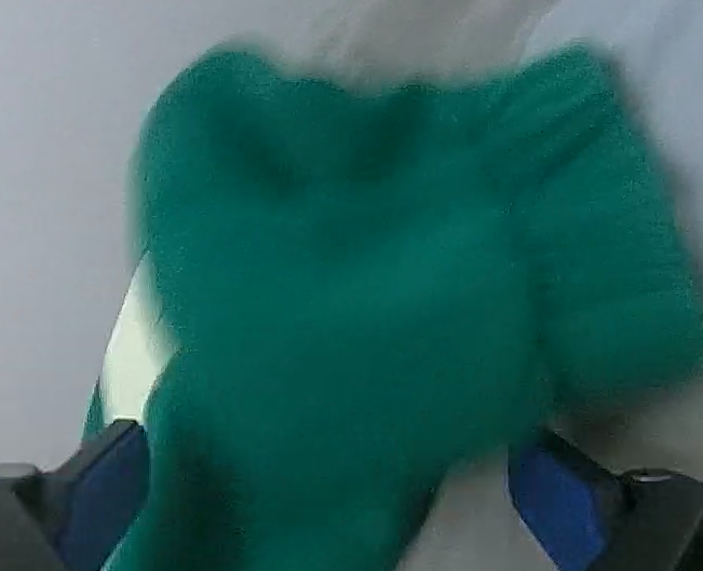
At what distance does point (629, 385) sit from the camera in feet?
0.404

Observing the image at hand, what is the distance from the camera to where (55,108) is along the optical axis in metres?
1.296

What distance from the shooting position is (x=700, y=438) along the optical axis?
11.7 centimetres

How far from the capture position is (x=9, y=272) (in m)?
1.288

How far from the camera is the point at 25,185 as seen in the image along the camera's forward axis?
128.6 cm
